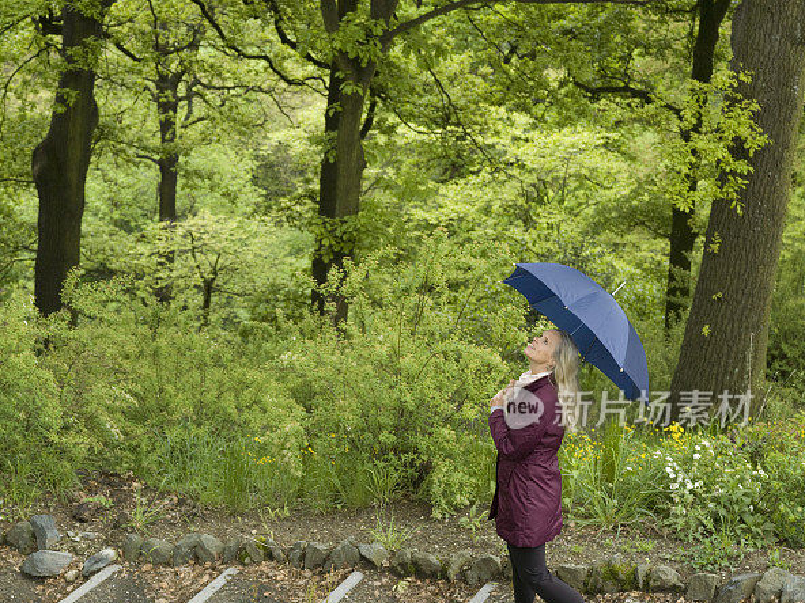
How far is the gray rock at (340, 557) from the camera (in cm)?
1398.4
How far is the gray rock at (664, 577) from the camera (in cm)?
1252.3
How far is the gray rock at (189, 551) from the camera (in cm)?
1489.1
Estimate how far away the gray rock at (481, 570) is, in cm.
1323.4
